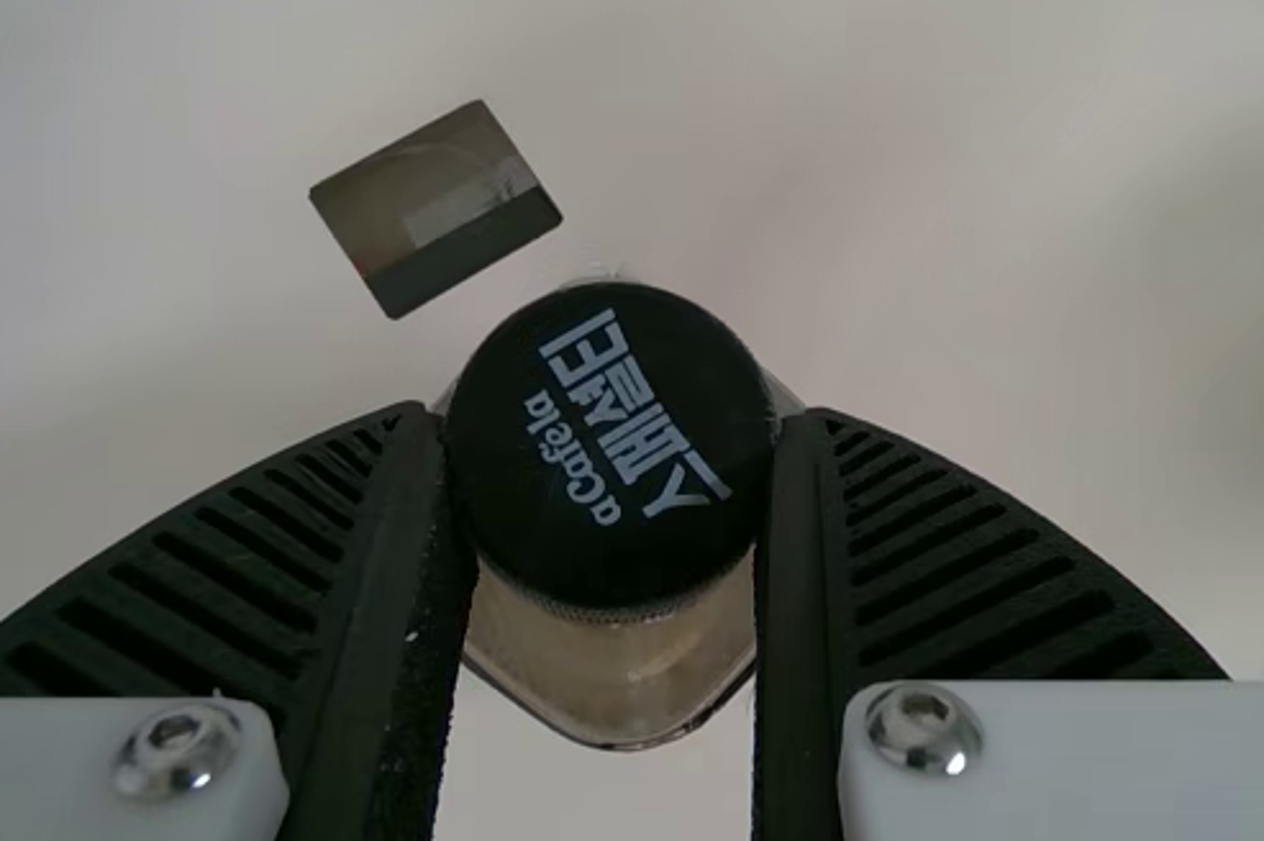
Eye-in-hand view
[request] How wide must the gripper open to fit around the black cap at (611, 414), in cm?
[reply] 4 centimeters
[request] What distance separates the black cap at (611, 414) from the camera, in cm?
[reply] 12 centimeters
